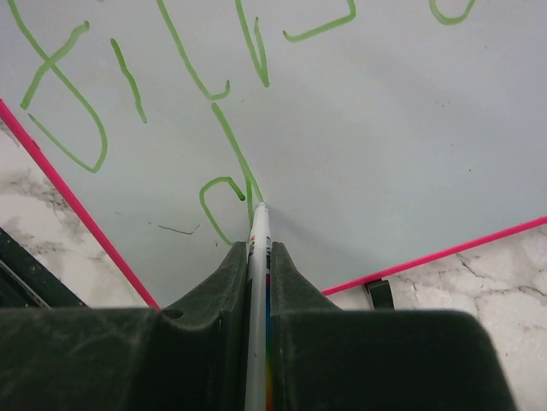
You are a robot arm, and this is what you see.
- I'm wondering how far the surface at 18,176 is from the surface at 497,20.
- Roughly 40.4 cm
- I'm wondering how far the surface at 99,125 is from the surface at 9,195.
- Roughly 24.4 cm
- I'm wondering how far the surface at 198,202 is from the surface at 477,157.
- Roughly 15.7 cm
